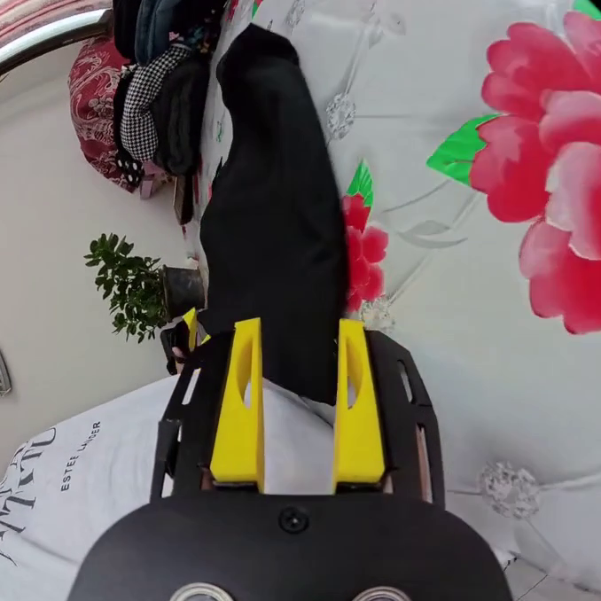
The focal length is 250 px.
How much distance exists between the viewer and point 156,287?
2.488ft

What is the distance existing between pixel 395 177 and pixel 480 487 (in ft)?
0.486

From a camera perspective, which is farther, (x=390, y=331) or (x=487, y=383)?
(x=390, y=331)

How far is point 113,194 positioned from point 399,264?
1.474m

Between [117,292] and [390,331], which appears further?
[117,292]

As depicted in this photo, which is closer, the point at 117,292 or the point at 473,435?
the point at 473,435

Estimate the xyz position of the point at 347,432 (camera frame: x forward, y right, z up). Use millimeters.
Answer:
(66, 14, -38)

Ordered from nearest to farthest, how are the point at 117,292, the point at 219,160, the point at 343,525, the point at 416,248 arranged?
1. the point at 343,525
2. the point at 416,248
3. the point at 219,160
4. the point at 117,292

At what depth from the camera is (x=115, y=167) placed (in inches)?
37.16

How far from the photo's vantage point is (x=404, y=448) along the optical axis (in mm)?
60

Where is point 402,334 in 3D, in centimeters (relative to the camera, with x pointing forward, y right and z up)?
(11.8, 5.1, -1.6)

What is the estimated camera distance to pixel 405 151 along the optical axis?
96 mm

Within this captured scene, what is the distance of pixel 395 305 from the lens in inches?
4.72

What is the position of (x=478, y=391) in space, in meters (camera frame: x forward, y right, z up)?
(0.083, 0.073, -0.035)

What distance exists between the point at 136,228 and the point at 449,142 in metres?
1.378

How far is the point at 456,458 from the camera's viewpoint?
9.1 cm

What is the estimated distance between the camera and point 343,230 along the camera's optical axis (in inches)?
5.71

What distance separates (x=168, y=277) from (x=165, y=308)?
0.105 m

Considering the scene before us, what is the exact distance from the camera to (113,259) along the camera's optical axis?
0.671m

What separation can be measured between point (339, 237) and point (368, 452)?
0.116 metres

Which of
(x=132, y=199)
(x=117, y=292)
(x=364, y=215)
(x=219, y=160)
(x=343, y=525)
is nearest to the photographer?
(x=343, y=525)

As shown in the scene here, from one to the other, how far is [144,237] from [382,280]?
4.342 ft

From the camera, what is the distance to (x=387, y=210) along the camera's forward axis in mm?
113
